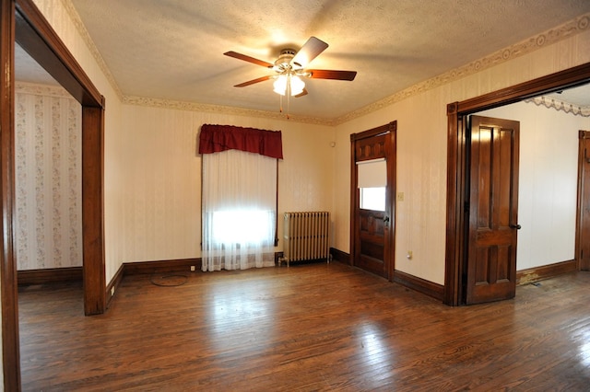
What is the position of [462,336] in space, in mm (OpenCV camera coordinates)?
(1515, 1273, 2547)

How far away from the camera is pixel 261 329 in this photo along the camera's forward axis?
2631 millimetres

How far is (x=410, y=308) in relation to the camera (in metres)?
3.13

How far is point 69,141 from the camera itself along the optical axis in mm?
3957

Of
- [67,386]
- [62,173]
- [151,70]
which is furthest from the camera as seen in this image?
[62,173]

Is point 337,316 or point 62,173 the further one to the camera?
point 62,173

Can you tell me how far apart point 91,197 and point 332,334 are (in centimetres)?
270

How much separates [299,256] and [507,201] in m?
3.10

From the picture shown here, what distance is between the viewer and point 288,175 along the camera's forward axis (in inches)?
201

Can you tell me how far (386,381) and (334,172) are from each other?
3.95 m

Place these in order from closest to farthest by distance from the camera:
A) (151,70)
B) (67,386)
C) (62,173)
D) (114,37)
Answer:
(67,386), (114,37), (151,70), (62,173)

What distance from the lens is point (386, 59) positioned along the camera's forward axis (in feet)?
9.48

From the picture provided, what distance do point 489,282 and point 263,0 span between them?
373 centimetres

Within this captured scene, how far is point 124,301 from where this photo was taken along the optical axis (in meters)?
3.22

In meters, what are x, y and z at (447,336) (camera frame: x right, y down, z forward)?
(1.38, 1.27, 2.54)

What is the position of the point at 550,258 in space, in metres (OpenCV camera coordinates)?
(3.87, 0.94, 4.25)

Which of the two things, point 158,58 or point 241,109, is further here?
point 241,109

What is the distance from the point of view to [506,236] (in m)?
3.39

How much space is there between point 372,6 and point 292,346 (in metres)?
2.73

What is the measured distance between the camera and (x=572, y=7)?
2.03m

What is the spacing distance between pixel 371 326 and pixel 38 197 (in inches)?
180

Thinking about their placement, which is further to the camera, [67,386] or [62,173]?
[62,173]

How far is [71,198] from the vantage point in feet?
13.1
